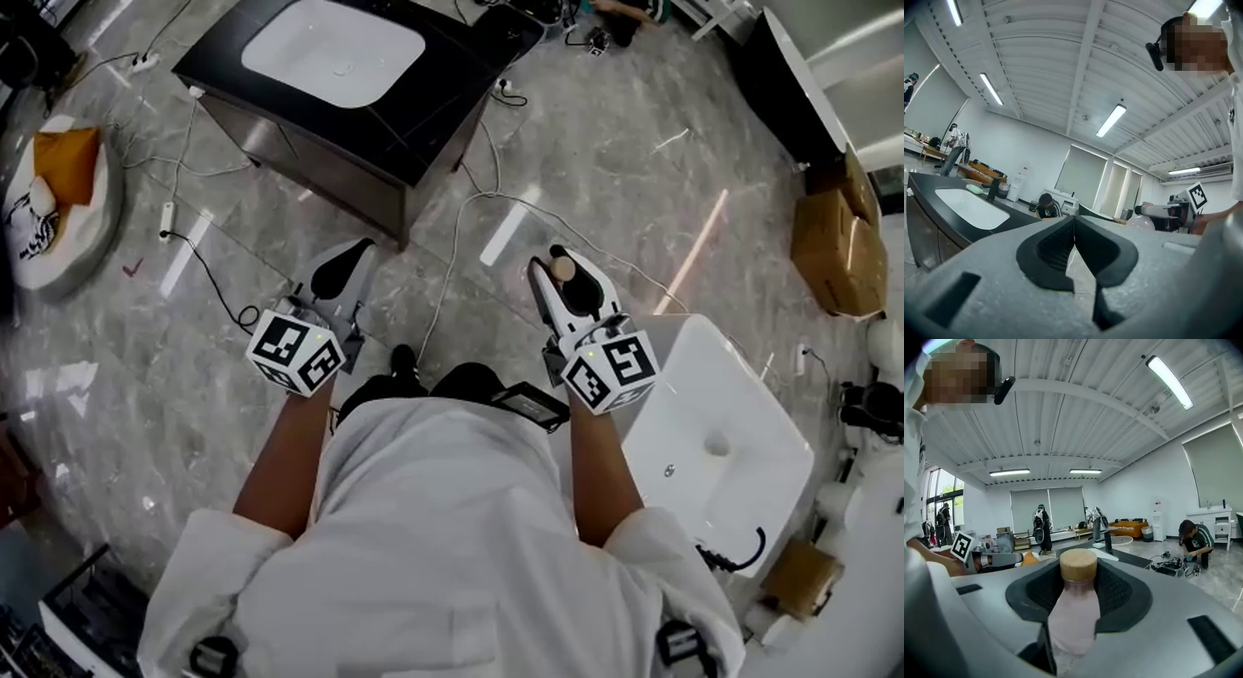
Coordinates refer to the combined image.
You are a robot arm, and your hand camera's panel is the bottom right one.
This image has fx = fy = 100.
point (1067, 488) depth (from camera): 5.10 metres.
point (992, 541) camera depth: 3.45 metres.
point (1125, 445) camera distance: 2.49 metres.
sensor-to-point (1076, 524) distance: 5.10 metres.
